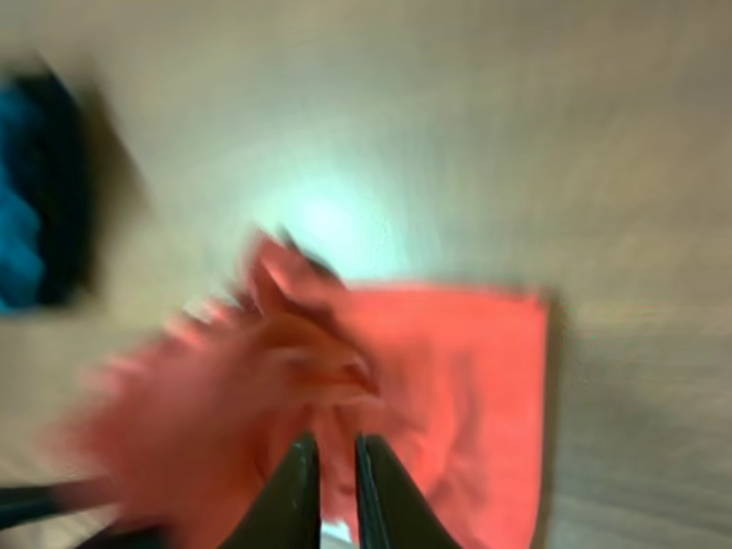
Between the spot at pixel (575,246) and the spot at pixel (43,378), the nearer to the camera turns out to be the spot at pixel (575,246).
The spot at pixel (507,392) lies at roughly 25.9 cm from the camera.
The distance from the camera to the spot at pixel (130,349) is 47.1 cm.
Of the spot at pixel (205,232) and the spot at pixel (392,368), the one nearer the lens is the spot at pixel (392,368).
Seen from the camera, the spot at pixel (128,205) lies at a depth of 47.5 cm.
Taking depth into account, the spot at pixel (507,392) and the spot at pixel (205,232) are 27.4 cm apart.
